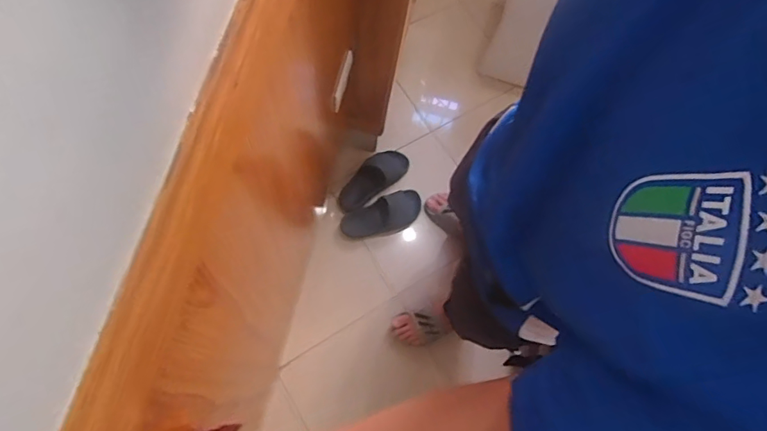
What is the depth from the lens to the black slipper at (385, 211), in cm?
146.8
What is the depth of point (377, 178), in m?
1.434
